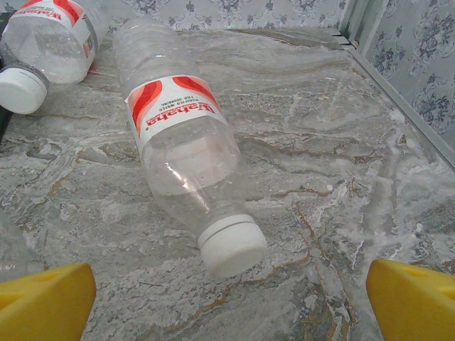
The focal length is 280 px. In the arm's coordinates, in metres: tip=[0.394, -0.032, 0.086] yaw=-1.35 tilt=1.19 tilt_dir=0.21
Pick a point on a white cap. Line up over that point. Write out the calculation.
White cap: at (232, 244)
Spot straight below the gripper: (226, 328)
Gap right in the image ≈ 0.002 m
Gap up in the image ≈ 0.024 m
Image right, in the arm's axes = (cos(yaw), sin(yaw)) = (cos(-1.35), sin(-1.35)) = (0.219, -0.976)
Image up, in the arm's axes = (-sin(yaw), cos(yaw)) = (0.976, 0.219)
Move = gap right * image right + gap up * image up = 0.002 * (0.219, -0.976) + 0.024 * (0.976, 0.219) = (0.024, 0.003) m
New position = tip + move = (0.394, -0.032) + (0.024, 0.003) = (0.418, -0.029) m
Distance to move = sqrt(0.024^2 + 0.003^2) = 0.024 m
Lined up before moving (within 0.02 m)? 0.024 >= 0.02, so no
